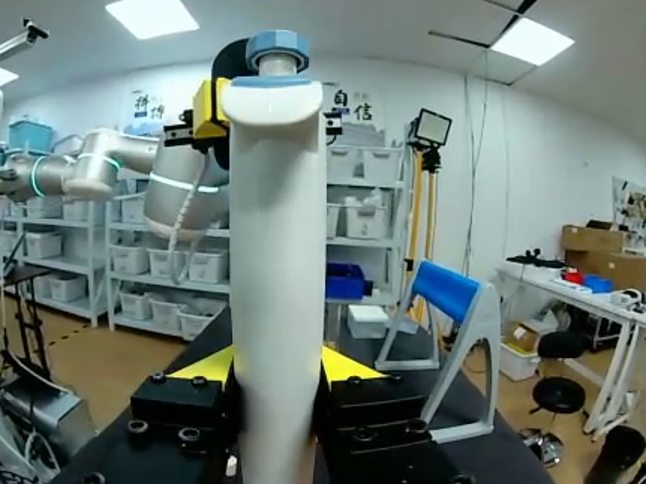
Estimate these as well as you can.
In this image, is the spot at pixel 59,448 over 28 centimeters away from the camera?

yep

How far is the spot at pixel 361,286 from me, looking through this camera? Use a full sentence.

Measured from the camera, the spot at pixel 361,286 is 219 centimeters away.

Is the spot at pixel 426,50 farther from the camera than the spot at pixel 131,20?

yep

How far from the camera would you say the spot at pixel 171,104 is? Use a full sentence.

The distance from the camera to the spot at pixel 171,104 is 263 centimeters.

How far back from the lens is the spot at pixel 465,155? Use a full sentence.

From the viewpoint of this photo, the spot at pixel 465,155 is 273 centimeters away.

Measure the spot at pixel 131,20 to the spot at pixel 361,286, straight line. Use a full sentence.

The Euclidean distance from the spot at pixel 131,20 to the spot at pixel 361,286 measures 273 centimeters.

